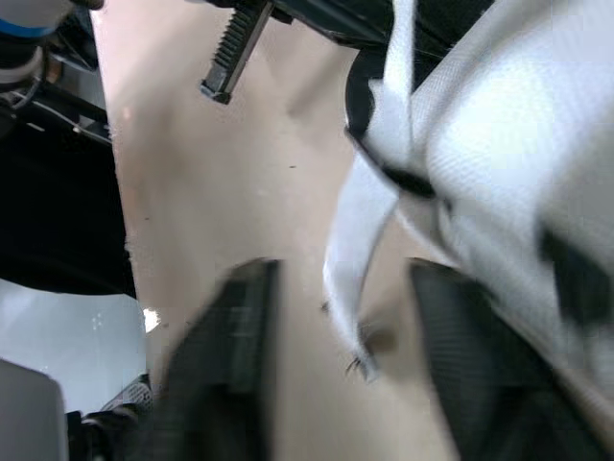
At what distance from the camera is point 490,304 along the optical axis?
0.231 ft

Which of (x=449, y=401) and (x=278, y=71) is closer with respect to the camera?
(x=449, y=401)

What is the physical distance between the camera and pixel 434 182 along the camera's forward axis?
3.06 inches

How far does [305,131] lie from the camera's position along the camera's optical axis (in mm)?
177

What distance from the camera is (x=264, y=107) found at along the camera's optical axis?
197mm

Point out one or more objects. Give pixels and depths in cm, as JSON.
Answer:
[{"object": "loose white strap", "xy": [354, 231], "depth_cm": 9.3}]

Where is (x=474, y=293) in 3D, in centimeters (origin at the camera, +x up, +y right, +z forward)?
(-1.2, 3.3, 7.3)

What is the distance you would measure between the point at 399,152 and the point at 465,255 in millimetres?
28

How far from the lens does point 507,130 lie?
62 millimetres

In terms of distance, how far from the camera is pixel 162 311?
0.205 meters

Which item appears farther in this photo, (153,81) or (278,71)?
(153,81)

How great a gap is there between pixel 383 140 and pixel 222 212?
0.127 metres

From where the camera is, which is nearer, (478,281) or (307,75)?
(478,281)

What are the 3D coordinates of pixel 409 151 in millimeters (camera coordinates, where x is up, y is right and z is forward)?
(18, 22, 82)

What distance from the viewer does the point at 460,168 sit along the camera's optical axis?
0.069m

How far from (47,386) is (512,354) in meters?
0.255

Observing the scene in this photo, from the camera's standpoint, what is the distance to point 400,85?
0.268ft
